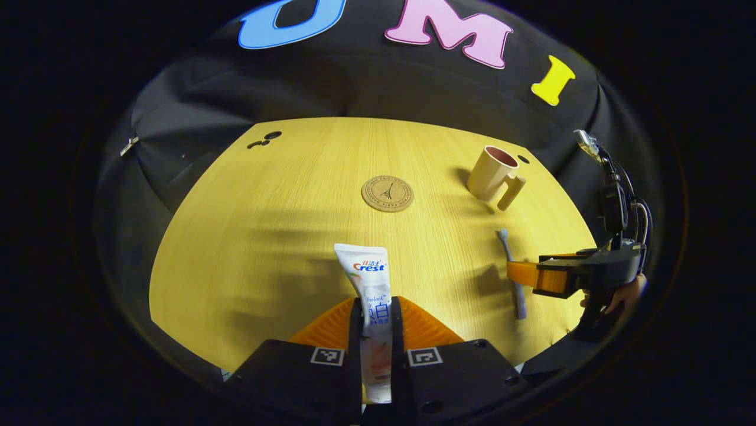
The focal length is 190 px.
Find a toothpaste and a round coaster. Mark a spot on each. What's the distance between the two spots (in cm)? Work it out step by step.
Toothpaste: pixel (363, 261), depth: about 13.2 cm
Round coaster: pixel (387, 191), depth: about 33.2 cm
Gap in the image plane: about 9.2 cm
Depth gap = 33.2 - 13.2 = 20.0 cm
Total distance = sqrt(gap in the image plane^2 + depth gap^2) = sqrt(9.2^2 + 20.0^2) = 22.0 cm
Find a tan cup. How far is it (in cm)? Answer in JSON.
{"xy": [494, 170], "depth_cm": 28.5}
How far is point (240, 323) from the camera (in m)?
0.158
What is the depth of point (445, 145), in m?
0.483
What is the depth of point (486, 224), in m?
0.309
